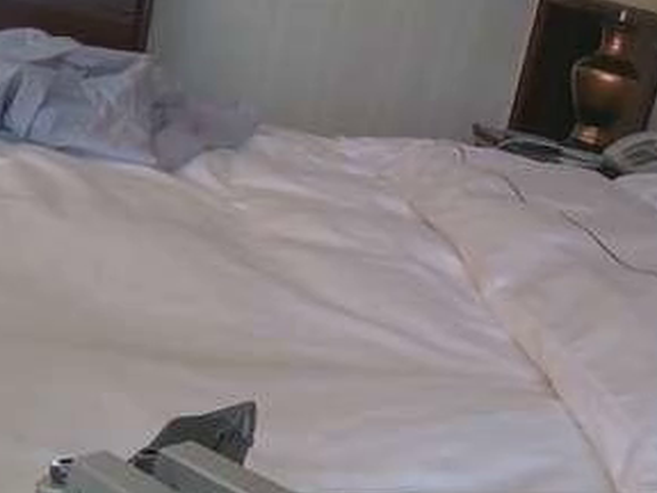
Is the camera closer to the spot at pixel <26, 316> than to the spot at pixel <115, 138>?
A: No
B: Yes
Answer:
B
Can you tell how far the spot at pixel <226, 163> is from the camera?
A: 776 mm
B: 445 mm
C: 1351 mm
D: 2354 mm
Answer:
C
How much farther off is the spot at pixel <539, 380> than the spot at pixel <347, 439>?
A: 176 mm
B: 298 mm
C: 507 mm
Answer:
A
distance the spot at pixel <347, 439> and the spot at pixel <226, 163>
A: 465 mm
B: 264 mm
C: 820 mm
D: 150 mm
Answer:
C
